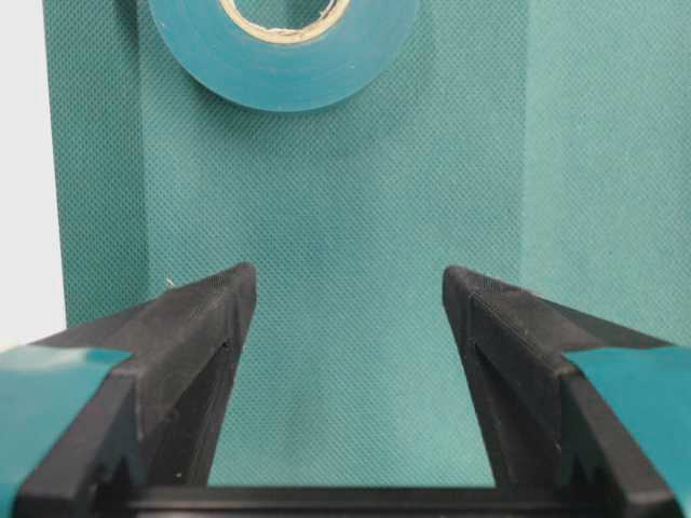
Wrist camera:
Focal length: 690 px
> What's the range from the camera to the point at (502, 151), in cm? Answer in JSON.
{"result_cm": 19.9}
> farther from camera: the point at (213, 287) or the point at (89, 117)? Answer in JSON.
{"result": "point at (89, 117)"}
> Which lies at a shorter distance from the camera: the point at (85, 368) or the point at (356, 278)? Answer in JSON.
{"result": "point at (85, 368)"}
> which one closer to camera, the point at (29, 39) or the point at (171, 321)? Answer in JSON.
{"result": "point at (171, 321)"}
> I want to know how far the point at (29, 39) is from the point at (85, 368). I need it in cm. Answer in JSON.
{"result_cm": 9.4}
